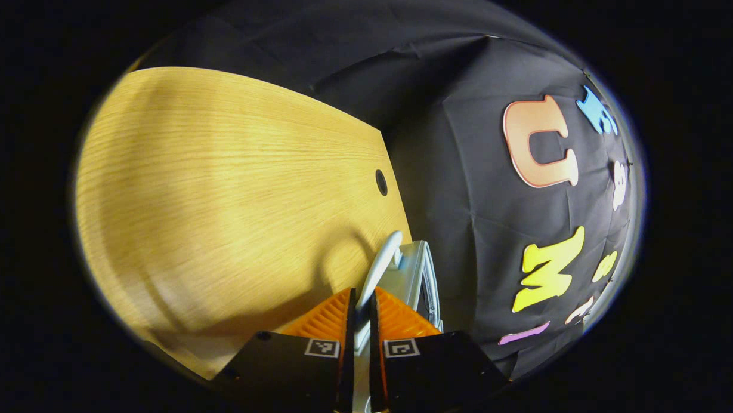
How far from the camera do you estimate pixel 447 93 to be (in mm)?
343

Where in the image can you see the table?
[225, 199]

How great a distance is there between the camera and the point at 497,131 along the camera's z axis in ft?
1.115

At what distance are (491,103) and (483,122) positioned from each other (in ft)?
0.224

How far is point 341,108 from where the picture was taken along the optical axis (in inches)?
17.60

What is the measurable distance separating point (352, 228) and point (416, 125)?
33.9 cm

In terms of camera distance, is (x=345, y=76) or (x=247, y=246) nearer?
(x=247, y=246)

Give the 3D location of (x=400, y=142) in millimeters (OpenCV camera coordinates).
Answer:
(83, -177, 430)

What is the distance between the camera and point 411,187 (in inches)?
17.71

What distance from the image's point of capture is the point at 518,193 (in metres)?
0.366

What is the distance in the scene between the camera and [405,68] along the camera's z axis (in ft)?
1.128

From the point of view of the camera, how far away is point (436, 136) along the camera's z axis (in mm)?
391

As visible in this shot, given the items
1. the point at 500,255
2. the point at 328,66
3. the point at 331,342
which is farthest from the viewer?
the point at 500,255

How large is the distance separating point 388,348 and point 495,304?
67.3 centimetres

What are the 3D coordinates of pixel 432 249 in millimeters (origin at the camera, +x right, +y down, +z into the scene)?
(179, 131, 477)

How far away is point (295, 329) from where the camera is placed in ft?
0.251

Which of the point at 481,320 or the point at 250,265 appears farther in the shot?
the point at 481,320

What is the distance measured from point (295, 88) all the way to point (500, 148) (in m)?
0.540
